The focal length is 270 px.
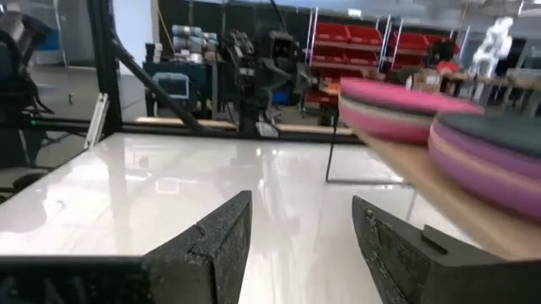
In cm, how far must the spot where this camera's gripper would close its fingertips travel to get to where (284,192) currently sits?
38.5

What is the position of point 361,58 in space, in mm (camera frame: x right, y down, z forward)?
(1275, -1353, 3886)

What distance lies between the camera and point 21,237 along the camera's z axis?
0.331 m

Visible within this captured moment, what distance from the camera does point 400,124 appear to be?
12.48 inches

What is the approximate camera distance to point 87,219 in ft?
1.228

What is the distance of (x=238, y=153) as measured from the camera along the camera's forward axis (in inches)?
25.41

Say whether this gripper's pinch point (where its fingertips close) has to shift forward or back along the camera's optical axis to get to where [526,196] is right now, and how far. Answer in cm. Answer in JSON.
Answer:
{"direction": "forward", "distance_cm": 6.5}

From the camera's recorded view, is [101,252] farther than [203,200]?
No

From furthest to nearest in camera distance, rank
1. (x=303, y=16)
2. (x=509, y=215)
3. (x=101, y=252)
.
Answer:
(x=303, y=16), (x=101, y=252), (x=509, y=215)

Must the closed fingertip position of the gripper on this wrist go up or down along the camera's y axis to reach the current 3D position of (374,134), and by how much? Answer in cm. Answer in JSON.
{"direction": "up", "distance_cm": 4.3}

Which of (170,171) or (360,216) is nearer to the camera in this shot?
(360,216)

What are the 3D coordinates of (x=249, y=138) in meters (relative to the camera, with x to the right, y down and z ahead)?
(-0.059, -0.042, 0.741)

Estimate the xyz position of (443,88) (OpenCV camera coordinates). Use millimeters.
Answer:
(2142, -817, 3393)

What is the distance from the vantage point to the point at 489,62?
2.763 meters

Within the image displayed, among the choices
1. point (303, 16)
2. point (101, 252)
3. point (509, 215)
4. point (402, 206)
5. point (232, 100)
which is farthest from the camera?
point (303, 16)

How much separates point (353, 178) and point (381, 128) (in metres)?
0.251

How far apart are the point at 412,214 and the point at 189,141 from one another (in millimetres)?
518

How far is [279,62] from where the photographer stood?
55.8 centimetres

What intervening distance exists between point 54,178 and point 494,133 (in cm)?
59.5

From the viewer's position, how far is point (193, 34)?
2.566 m

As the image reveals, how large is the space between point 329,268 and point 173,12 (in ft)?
13.781

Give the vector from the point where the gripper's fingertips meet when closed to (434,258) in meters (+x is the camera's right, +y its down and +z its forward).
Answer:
(0.024, 0.004, -0.051)

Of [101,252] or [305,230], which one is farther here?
[305,230]

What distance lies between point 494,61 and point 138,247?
357.1cm

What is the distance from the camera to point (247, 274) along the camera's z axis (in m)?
0.313

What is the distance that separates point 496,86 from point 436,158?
369.5 cm

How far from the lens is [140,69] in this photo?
0.659m
